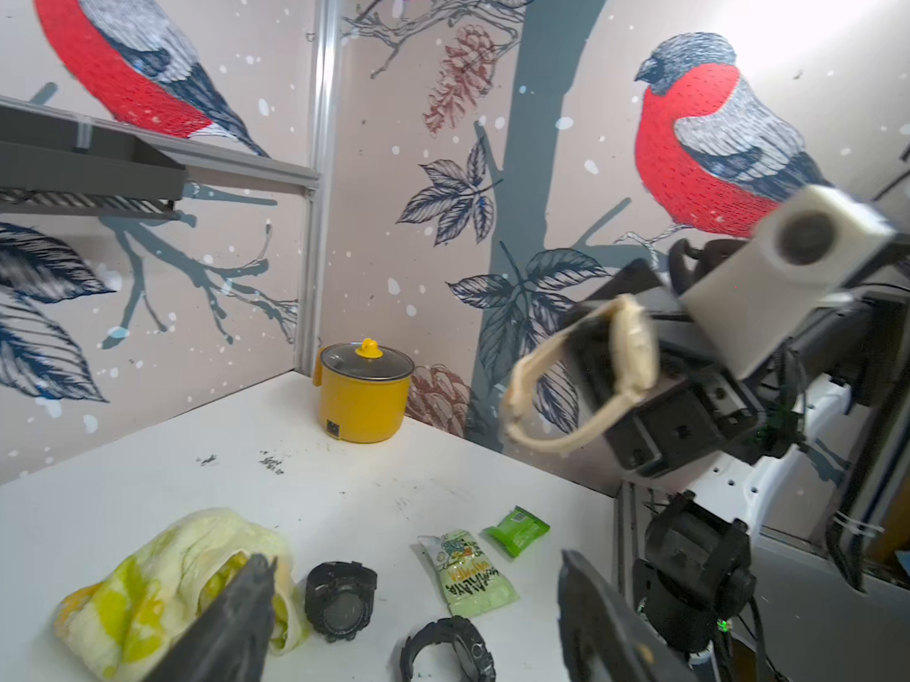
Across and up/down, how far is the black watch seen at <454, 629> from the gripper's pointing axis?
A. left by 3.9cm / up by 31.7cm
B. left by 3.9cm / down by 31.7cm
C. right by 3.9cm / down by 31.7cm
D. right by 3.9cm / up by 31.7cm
C.
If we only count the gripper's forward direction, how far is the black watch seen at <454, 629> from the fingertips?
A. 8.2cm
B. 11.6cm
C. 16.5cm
C.
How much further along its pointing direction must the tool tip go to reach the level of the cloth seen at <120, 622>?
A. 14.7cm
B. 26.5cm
A.
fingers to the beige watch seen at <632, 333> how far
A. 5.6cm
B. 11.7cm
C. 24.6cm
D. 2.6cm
B.
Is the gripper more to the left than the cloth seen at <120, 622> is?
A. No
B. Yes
A.
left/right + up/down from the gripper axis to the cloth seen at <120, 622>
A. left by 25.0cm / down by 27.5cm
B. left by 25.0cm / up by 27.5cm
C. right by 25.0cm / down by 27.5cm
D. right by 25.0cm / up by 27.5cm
A.
